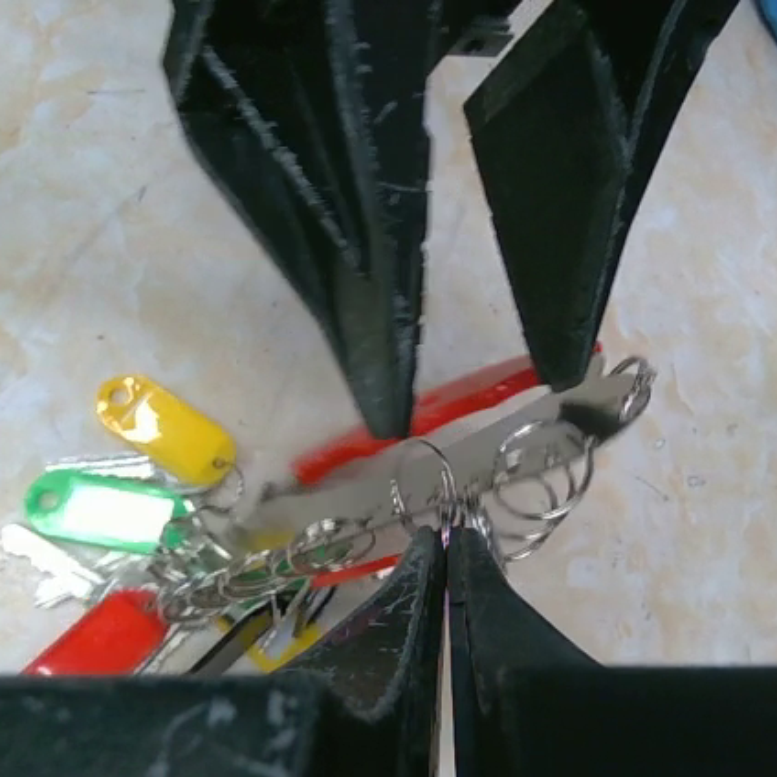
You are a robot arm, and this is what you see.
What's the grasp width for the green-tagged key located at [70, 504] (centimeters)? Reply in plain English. Edge to edge, the green-tagged key located at [70, 504] spans 2.1 cm.
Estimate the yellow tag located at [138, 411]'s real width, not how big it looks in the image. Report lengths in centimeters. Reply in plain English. The true width of the yellow tag located at [138, 411] is 2.0 cm.
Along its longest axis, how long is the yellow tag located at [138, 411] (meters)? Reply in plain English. The longest side of the yellow tag located at [138, 411] is approximately 0.048 m.
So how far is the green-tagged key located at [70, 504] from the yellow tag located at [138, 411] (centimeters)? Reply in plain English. The distance separating the green-tagged key located at [70, 504] and the yellow tag located at [138, 411] is roughly 3.7 cm.
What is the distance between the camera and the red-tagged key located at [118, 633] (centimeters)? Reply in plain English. The red-tagged key located at [118, 633] has a depth from the camera of 20.6 cm.
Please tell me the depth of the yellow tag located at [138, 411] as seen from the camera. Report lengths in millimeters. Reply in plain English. From the viewpoint of this photo, the yellow tag located at [138, 411] is 235 mm away.
